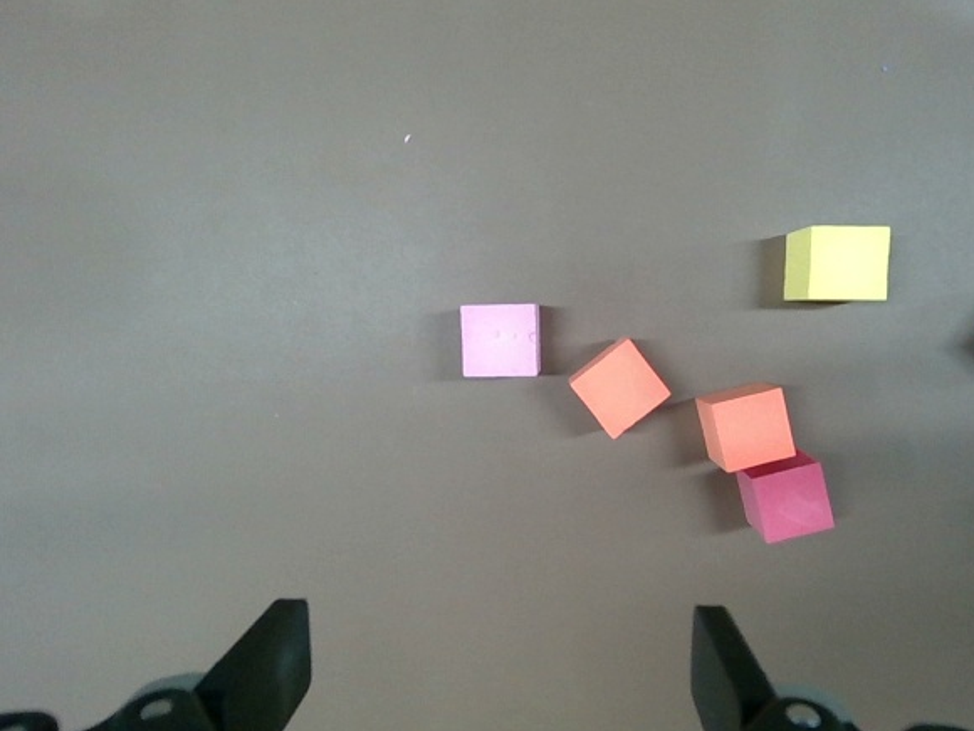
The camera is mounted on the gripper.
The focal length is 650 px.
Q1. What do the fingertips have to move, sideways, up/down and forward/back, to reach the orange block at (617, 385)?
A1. Shift 71 mm right, 35 mm up and 382 mm forward.

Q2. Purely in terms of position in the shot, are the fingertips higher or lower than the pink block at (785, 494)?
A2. In the shot, the fingertips appear lower than the pink block at (785, 494).

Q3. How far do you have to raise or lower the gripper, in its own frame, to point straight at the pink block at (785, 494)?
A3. For the arm to point straight at the pink block at (785, 494), its up/down shift in the gripper frame is 58 mm down.

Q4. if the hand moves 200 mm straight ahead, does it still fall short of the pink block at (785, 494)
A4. yep

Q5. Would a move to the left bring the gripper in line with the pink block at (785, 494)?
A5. nope

